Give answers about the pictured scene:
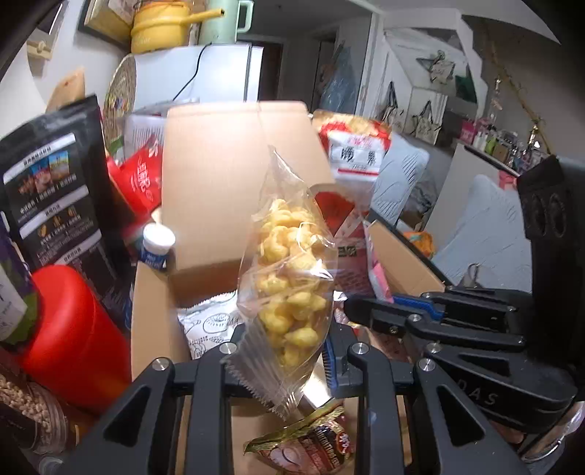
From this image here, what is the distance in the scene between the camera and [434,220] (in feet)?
5.124

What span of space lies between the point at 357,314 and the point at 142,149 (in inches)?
16.48

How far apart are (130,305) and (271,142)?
276mm

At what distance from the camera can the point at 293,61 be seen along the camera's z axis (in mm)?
2523

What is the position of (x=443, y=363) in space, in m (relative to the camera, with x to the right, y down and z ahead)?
(0.059, 0.045, 0.064)

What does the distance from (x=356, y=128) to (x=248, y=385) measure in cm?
43.0

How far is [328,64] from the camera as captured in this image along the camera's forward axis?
5.533ft

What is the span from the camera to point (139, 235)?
0.683ft

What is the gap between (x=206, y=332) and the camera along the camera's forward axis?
0.174m

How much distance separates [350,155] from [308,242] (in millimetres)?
343

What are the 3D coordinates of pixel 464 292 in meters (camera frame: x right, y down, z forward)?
(0.119, 0.031, 0.118)

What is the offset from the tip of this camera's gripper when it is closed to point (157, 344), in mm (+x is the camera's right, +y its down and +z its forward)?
(-100, 38, 5)

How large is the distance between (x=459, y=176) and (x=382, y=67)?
1.128 meters

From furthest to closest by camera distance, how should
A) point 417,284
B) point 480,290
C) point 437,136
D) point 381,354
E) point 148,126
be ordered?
point 437,136, point 148,126, point 417,284, point 480,290, point 381,354

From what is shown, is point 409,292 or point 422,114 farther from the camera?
point 422,114

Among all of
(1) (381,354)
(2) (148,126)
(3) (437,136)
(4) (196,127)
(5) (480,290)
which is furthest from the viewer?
(3) (437,136)

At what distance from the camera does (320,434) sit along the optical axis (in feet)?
0.435

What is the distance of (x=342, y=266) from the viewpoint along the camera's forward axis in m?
0.136

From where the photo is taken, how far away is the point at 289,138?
301 millimetres

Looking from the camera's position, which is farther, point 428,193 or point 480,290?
point 428,193

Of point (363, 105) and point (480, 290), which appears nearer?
point (480, 290)

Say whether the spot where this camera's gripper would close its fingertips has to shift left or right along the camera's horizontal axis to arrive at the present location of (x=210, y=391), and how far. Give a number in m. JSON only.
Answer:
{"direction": "left", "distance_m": 0.025}

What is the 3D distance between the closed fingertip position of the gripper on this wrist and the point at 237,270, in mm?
121

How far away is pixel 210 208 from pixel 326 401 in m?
0.229

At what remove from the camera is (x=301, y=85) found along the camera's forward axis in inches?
101.86

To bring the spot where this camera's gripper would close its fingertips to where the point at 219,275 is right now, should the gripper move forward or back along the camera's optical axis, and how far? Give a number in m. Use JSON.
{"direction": "forward", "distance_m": 0.099}

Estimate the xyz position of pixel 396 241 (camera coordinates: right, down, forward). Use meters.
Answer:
(0.122, -0.007, 0.241)
